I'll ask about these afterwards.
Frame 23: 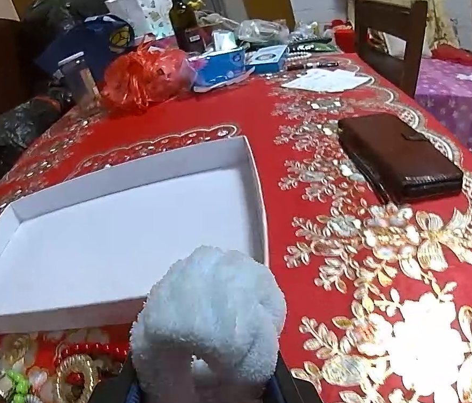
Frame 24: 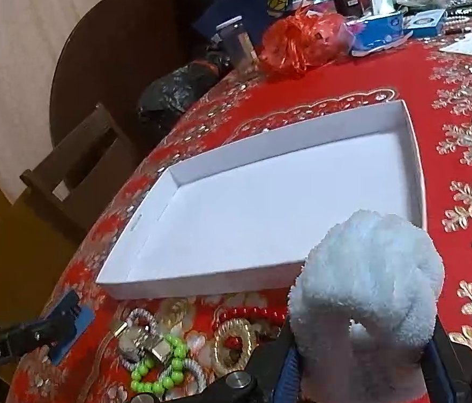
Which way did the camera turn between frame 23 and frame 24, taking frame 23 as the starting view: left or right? left
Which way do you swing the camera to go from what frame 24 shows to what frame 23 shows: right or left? right
